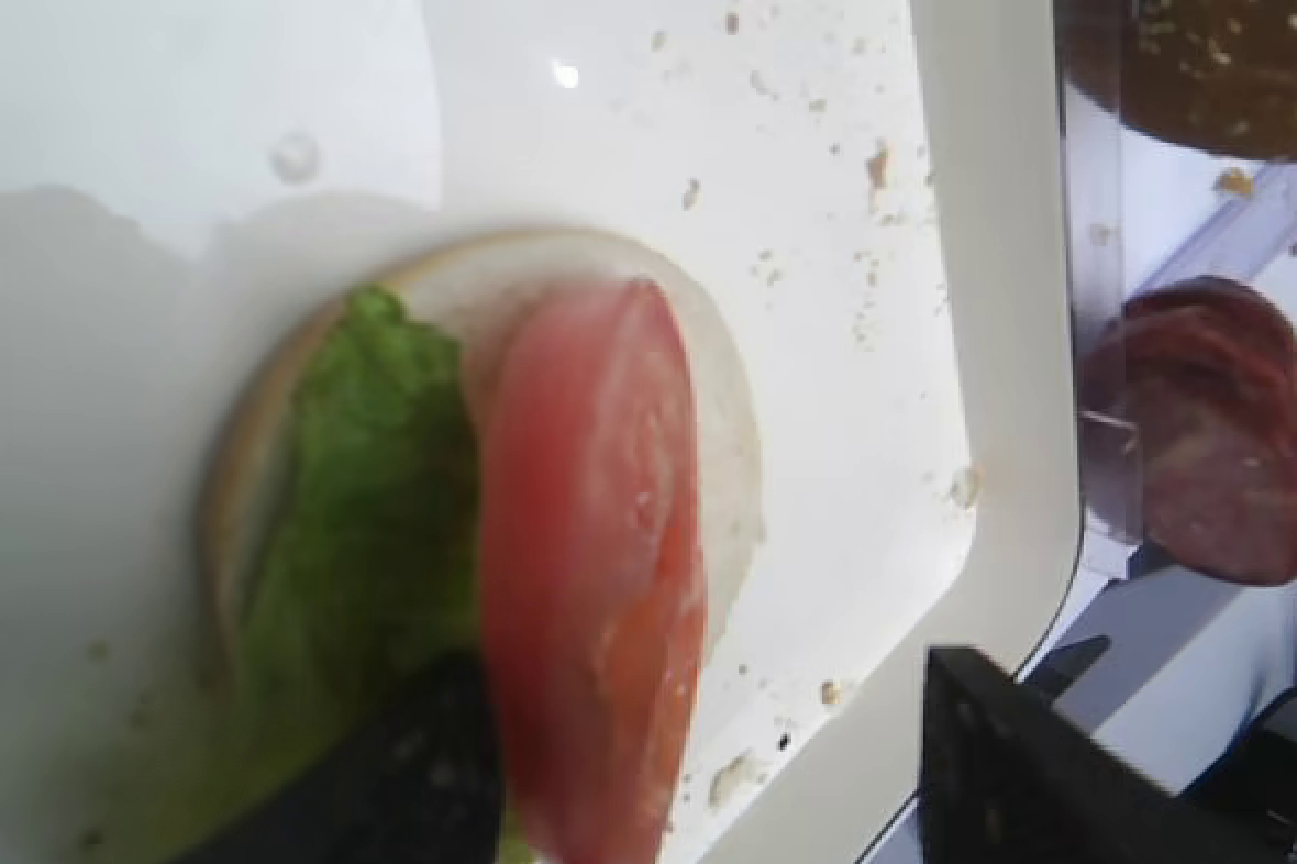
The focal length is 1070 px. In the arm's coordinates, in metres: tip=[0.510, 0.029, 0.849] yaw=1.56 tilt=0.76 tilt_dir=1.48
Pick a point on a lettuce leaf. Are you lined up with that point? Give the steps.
Lettuce leaf: pixel (361, 528)
Going straight down, the gripper lands at: (498, 586)
Error right in the image ≈ -0.019 m
Error up in the image ≈ 0.017 m
Image right, in the arm's axes = (cos(yaw), sin(yaw)) = (cos(1.56), sin(1.56)) = (0.011, 1.000)
Image up, in the arm's axes = (-sin(yaw), cos(yaw)) = (-1.000, 0.011)
Move = error right × image right + error up × image up = -0.019 × (0.011, 1.000) + 0.017 × (-1.000, 0.011) = (-0.017, -0.019) m
Target = tip + move = (0.510, 0.029) + (-0.017, -0.019) = (0.493, 0.010) m
Length of the move = √((-0.017)² + (-0.019)²) = 0.025 m
Lined up (within 0.02 m)? 0.025 ≥ 0.02, so no
